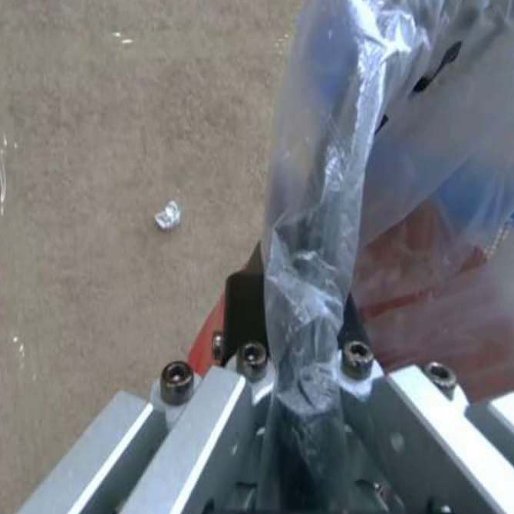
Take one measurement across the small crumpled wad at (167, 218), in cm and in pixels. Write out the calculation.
Real size ≈ 3.7 cm
Opposite edges: (158, 227), (180, 208)
Apparent size = √((180 - 158)² + (227 - 208)²) = 29 px
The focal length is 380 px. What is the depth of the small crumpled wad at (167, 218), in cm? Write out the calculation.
Distance from the camera = focal length · real size / apparent size = 380 · 3.7 / 29 = 48.5 cm
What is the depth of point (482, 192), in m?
0.17
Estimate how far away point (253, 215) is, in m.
0.56
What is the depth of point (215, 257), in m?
0.52
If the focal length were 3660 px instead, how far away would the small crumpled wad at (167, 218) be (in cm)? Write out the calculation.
Distance from the camera = focal length · real size / apparent size = 3660 · 3.7 / 29 = 467.0 cm
